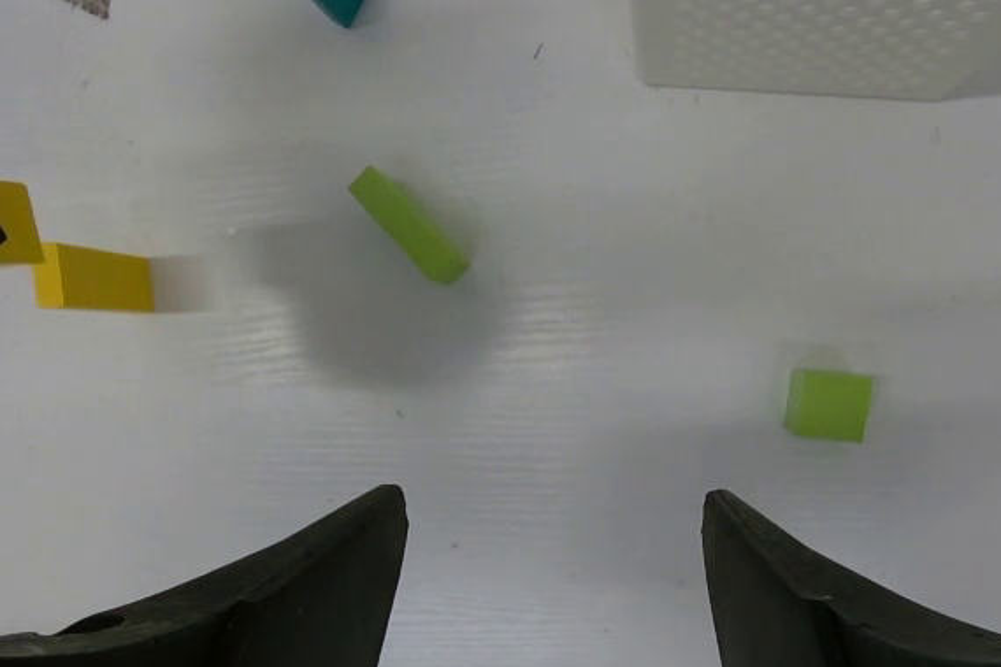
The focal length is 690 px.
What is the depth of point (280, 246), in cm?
30.0
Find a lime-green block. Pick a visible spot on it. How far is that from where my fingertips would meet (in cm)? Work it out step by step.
Where the fingertips would meet: at (550, 504), depth ≈ 14.9 cm
Lime-green block: at (380, 193), depth ≈ 26.7 cm
Ahead = object depth − fingertip depth = 26.7 − 14.9 = 11.8 cm
Right of the fingertips ≈ -7.1 cm
Down from the fingertips ≈ -10.6 cm
Distance = √(ahead² + right² + down²) = √(11.8² + (-7.1)² + (-10.6)²) = 17.4 cm
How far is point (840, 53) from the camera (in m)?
0.229
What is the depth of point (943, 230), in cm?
26.7
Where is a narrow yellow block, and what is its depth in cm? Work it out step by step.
Pixel: (88, 279)
Edges: (35, 274), (149, 279)
Size in the image = √((149 − 35)² + (279 − 274)²) = 114 px
True size ≈ 4.8 cm
Distance from the camera = focal length × true size / size in the image = 690 × 4.8 / 114 = 29.1 cm
